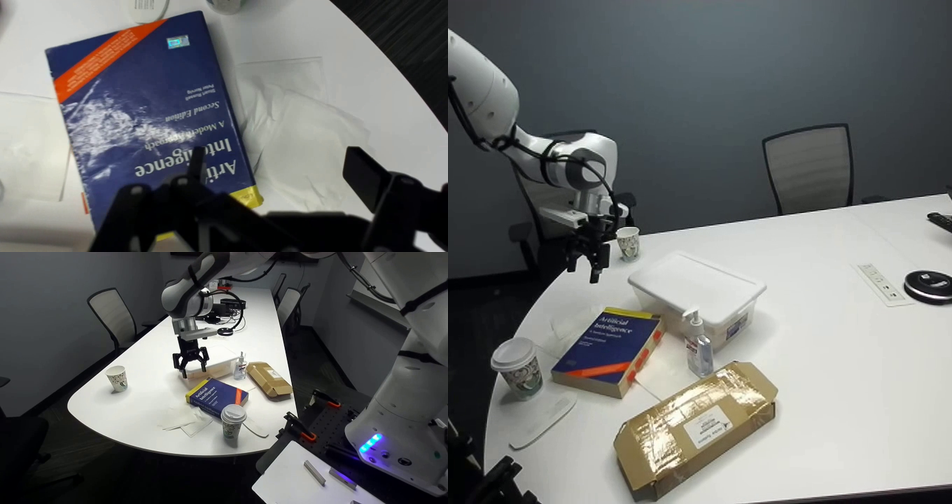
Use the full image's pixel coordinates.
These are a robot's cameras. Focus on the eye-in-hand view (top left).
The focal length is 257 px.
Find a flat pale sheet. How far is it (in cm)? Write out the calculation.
Pixel: (31, 147)
Edge pixels: (34, 95), (34, 199)
Size in pixels = 199 - 95 = 104 px
Physical size: about 12.8 cm
Distance = focal length * physical size / size in pixels = 257 * 12.8 / 104 = 31.6 cm
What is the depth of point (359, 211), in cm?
35.3
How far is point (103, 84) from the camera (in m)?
0.289
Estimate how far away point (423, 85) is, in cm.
120.7
